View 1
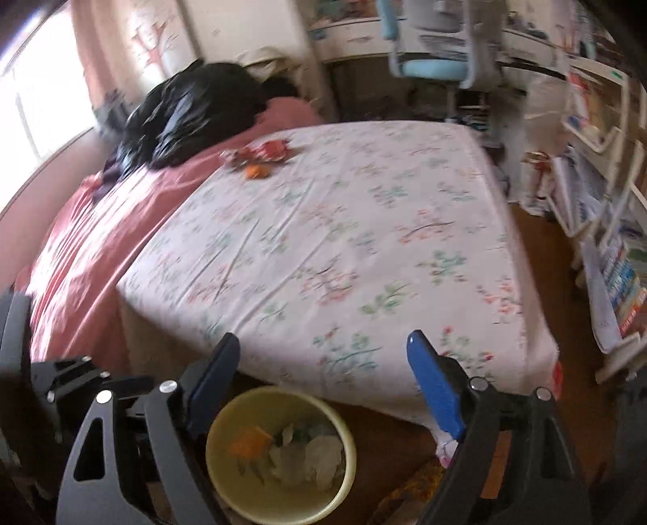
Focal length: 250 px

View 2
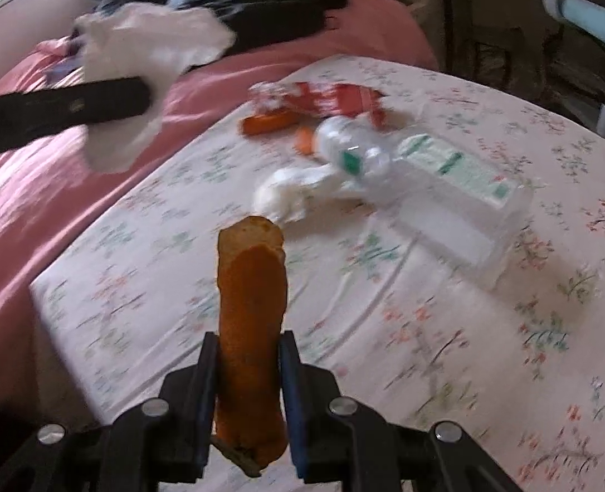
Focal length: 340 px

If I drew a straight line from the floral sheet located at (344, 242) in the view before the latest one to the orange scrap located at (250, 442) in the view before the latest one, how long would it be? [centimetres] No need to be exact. about 40 cm
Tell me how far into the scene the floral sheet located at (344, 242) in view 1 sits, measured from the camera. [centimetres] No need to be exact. about 23 cm
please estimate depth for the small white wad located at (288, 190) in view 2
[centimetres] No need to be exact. about 25 cm
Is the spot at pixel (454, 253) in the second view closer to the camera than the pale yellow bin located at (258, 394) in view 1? yes
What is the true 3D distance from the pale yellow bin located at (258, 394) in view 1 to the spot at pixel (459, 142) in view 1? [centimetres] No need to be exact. about 52 cm
